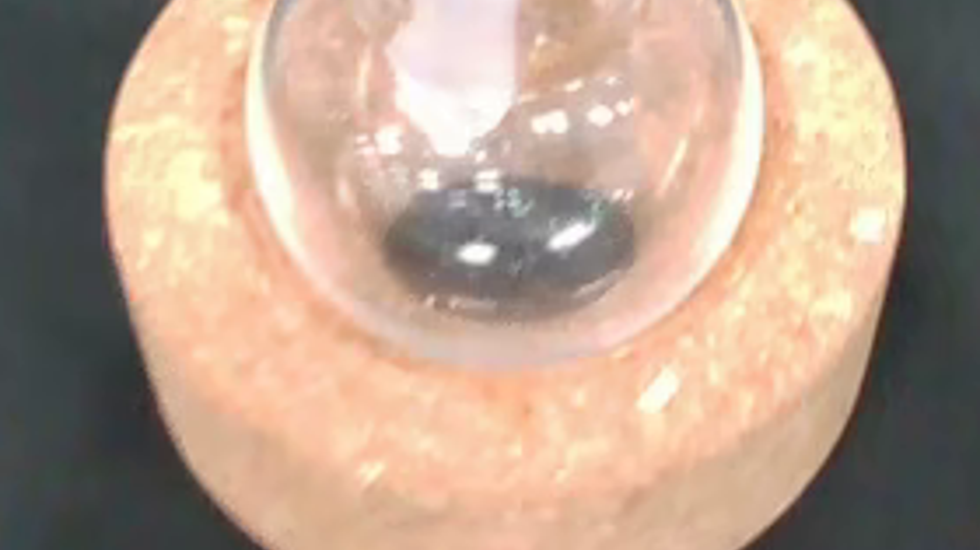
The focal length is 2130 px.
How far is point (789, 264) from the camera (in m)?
0.200
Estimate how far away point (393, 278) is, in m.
0.196
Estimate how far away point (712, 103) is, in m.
0.201
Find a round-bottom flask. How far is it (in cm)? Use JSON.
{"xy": [502, 113], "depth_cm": 18.8}
